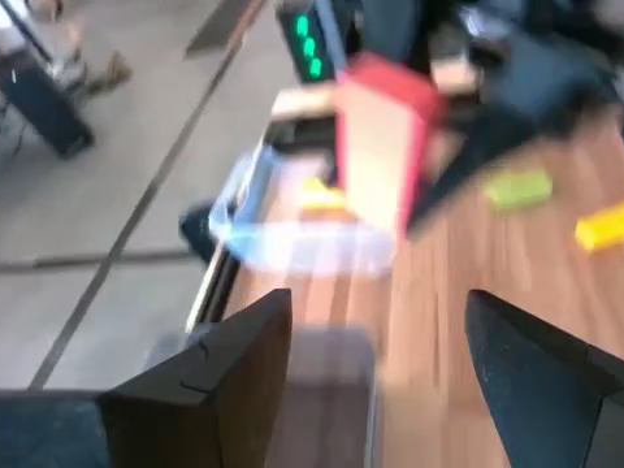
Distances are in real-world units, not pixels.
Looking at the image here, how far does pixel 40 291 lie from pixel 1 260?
51.7 cm

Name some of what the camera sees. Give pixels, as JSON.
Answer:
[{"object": "clear bin", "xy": [306, 234]}]

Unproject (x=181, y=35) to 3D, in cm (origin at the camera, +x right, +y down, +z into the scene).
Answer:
(-120.6, -184.8, 403.4)

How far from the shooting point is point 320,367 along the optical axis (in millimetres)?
380

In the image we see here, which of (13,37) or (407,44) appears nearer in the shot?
(407,44)

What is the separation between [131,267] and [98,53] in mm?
3066

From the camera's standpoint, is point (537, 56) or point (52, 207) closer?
point (537, 56)

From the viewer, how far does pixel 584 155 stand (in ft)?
1.50

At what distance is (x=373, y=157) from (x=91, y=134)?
3541 mm

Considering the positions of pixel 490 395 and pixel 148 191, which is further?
pixel 148 191

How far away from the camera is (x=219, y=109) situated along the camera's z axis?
9.429 ft

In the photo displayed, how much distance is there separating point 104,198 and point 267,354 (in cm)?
281.1

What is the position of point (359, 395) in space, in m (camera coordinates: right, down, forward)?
(0.042, 0.141, 0.363)

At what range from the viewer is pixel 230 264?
1.663 feet

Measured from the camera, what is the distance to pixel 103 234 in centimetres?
236.1

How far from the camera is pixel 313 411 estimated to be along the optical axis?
367 mm

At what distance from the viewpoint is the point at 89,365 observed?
5.757ft

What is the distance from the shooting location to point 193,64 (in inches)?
138.65
